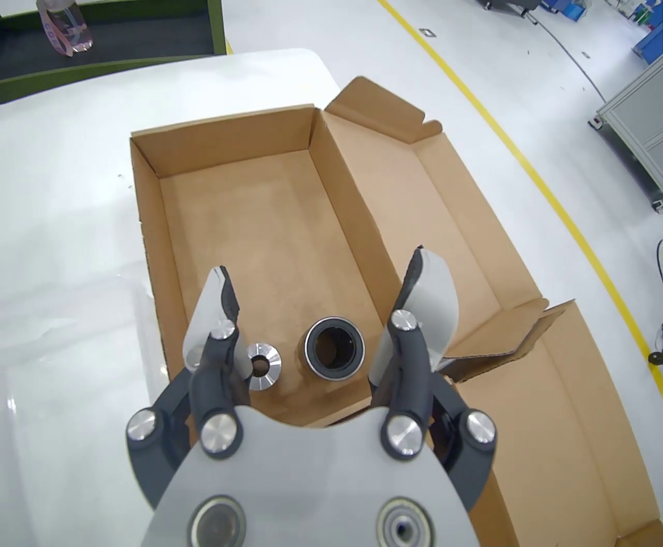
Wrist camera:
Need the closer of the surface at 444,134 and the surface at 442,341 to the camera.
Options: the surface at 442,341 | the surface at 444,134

the surface at 442,341

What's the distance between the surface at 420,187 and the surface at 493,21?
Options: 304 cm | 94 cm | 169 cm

304 cm

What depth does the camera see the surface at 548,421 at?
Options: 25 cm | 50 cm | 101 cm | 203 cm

25 cm

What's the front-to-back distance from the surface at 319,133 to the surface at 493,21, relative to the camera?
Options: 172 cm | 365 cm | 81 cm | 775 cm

172 cm

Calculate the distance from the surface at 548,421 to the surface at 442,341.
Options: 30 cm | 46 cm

30 cm

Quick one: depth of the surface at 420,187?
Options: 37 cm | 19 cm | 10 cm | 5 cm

37 cm

